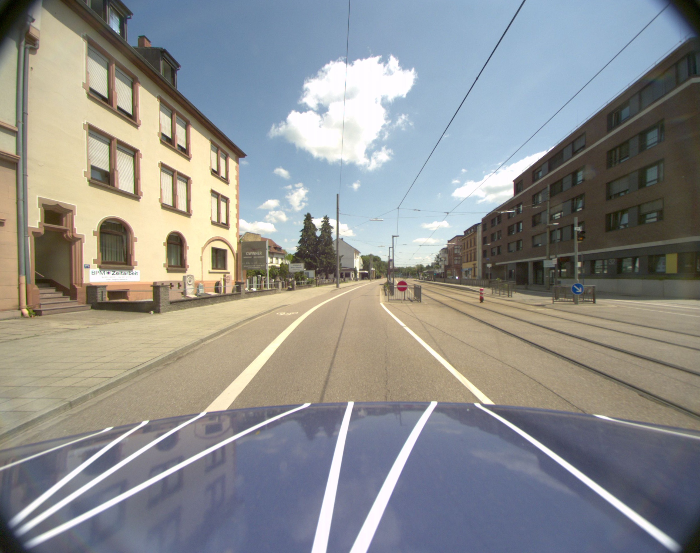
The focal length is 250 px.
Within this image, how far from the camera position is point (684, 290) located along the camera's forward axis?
634 inches

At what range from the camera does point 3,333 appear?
631 cm

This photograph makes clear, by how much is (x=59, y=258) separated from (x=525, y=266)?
163 feet

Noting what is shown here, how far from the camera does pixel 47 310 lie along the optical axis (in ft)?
27.0

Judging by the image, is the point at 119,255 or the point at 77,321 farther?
the point at 119,255

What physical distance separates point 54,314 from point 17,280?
52.8 inches

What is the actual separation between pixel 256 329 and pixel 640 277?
2738 cm

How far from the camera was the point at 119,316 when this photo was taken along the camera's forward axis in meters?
9.05

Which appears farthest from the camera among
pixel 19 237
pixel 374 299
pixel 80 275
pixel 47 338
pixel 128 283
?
pixel 374 299

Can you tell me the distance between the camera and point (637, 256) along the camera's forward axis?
66.0 feet

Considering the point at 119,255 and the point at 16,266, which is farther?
the point at 119,255

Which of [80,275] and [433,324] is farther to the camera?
[80,275]

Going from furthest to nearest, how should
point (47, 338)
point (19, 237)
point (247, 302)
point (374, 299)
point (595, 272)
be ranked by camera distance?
point (595, 272), point (374, 299), point (247, 302), point (19, 237), point (47, 338)

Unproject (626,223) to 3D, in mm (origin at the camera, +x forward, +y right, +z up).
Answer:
(21366, 23920, 4846)

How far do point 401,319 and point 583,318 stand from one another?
709 cm

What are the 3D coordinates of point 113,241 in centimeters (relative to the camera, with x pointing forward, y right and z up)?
(1092, -1056, 168)

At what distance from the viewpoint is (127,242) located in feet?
36.0

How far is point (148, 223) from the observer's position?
39.0 ft

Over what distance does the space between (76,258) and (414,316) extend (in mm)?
12946

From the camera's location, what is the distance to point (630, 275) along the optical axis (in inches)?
813

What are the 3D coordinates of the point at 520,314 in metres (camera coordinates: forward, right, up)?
(10.19, 7.01, -1.47)

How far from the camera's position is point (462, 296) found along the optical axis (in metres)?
19.0

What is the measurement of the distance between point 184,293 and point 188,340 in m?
7.33
